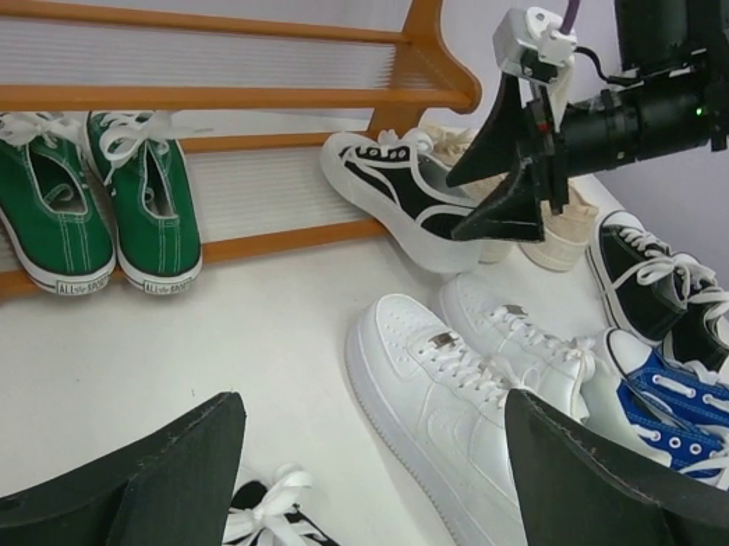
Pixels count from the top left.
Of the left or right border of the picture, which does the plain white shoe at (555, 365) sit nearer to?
right
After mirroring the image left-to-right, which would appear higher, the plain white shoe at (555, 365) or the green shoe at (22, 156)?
the green shoe
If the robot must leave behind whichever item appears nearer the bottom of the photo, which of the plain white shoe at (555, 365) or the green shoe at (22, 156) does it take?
the green shoe
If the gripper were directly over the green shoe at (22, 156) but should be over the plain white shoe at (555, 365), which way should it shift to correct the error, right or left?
right
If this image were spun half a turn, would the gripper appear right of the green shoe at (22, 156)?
no
